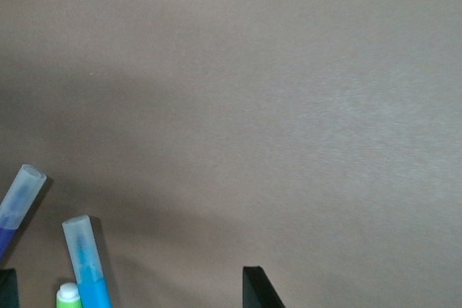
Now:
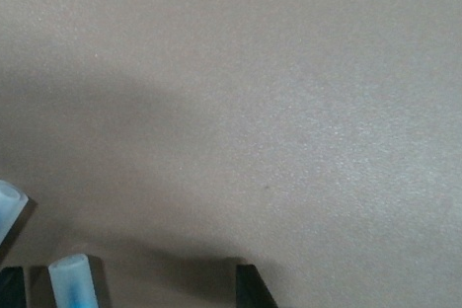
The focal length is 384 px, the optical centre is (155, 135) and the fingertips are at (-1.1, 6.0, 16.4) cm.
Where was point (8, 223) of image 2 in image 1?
[33, 194]
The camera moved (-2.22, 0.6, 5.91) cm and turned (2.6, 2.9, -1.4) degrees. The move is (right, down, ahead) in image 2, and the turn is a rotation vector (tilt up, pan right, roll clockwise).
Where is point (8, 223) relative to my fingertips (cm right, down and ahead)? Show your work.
In image 1: (33, 194)
Lens distortion: small, but the parallax is too slight for a reliable depth
Estimated depth ≈ 14.8 cm
Right of the camera = (x - centre x) * depth / focal length = (8 - 155) * 14.8 / 384 = -5.7 cm
Down from the camera = (y - centre y) * depth / focal length = (223 - 135) * 14.8 / 384 = 3.4 cm
Offset = (right, down, depth) - fingertips = (-5.7, 3.4, 14.8) - (-1.1, 6.0, 16.4) = (-4.6, -2.6, -1.6) cm
Would the fingertips close on that exact spot? no
